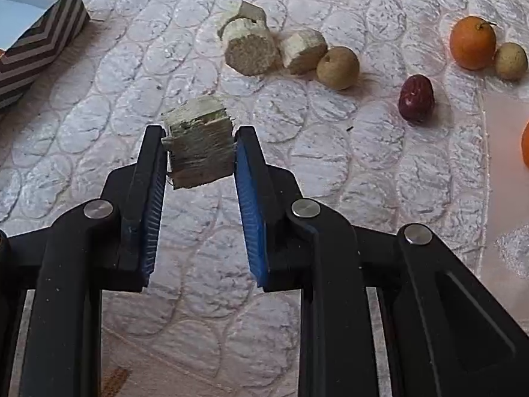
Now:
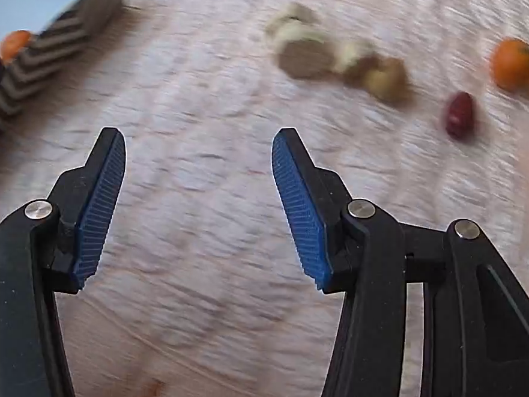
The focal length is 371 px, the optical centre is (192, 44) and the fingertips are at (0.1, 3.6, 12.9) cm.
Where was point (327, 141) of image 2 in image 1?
[278, 133]
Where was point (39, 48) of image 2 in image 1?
[9, 64]
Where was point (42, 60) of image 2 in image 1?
[13, 75]
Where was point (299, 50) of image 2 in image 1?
[245, 47]
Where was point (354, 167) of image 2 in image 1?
[306, 157]
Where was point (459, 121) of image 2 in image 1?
[413, 104]
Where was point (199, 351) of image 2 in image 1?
[158, 339]
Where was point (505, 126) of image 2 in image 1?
[468, 106]
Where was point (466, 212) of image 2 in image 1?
[426, 197]
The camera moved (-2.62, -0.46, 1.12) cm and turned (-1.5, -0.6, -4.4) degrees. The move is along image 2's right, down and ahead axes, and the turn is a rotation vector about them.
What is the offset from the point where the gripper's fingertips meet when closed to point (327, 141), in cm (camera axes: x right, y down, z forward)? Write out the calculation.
In image 1: (278, 133)
Lens distortion: too large to triangulate
Estimated depth ≈ 18.0 cm
Right of the camera ≈ 7.1 cm
Down from the camera ≈ 5.0 cm
From the fingertips = (right, down, depth) - fingertips = (7.1, 5.0, 18.0) - (0.1, 3.6, 12.9) = (7.0, 1.4, 5.1) cm
If I closed now, would that point be between the fingertips? no
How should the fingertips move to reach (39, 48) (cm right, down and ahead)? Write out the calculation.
In image 1: (9, 64)
Lens distortion: too large to triangulate
Estimated depth ≈ 21.9 cm
Right of the camera ≈ -9.6 cm
Down from the camera ≈ 0.2 cm
From the fingertips = (right, down, depth) - fingertips = (-9.6, 0.2, 21.9) - (0.1, 3.6, 12.9) = (-9.7, -3.4, 9.0) cm
If I closed now, would that point be between the fingertips? no
